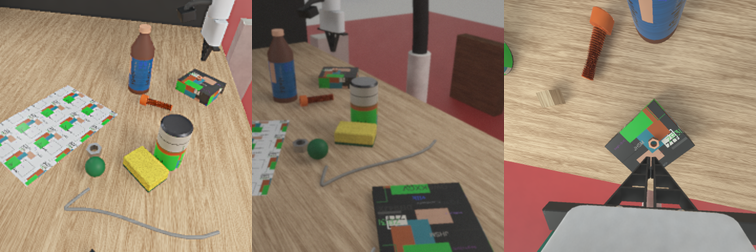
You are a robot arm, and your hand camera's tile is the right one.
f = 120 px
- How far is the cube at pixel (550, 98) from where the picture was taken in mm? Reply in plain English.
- In camera coordinates, the cube at pixel (550, 98) has a depth of 202 millimetres.
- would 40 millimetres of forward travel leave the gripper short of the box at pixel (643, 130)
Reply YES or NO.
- YES.
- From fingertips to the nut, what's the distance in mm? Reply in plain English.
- The Euclidean distance from the gripper fingertips to the nut is 64 millimetres.
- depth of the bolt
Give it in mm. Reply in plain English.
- Looking through the camera, the bolt is about 174 millimetres away.
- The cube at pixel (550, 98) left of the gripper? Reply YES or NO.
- YES.
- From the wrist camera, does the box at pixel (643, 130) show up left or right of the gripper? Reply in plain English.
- With the gripper as reference, the box at pixel (643, 130) sits to the left.
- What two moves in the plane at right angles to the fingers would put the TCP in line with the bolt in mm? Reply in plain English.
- Centering the claw on the bolt means moving it 82 millimetres to the left and 145 millimetres up.
